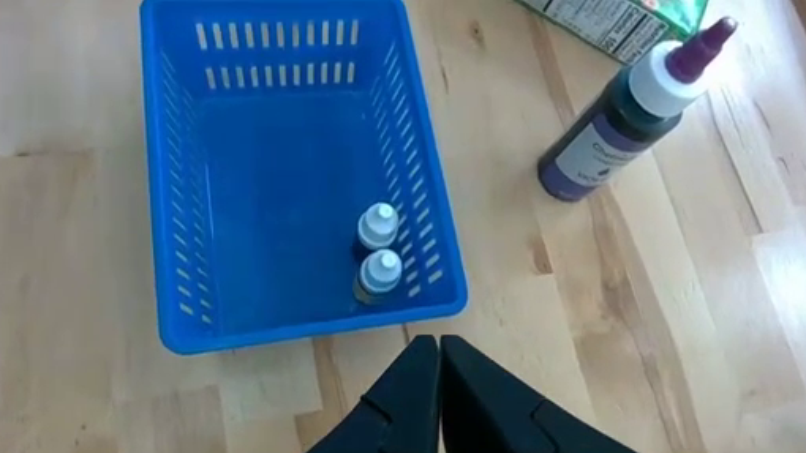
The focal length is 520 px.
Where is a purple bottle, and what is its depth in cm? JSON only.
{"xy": [653, 89], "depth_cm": 20.4}
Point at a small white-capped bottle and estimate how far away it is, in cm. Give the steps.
Location: (380, 272)
Opposite edges: (360, 268), (396, 286)
Size in pixels = √((396 − 360)² + (286 − 268)²) = 40 px
Actual size ≈ 1.7 cm
Depth = focal length × actual size / size in pixels = 520 × 1.7 / 40 = 22.1 cm
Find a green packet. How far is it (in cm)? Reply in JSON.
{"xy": [621, 22], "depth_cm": 29.9}
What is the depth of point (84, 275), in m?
0.230
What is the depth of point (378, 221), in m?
0.216
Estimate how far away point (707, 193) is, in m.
0.309
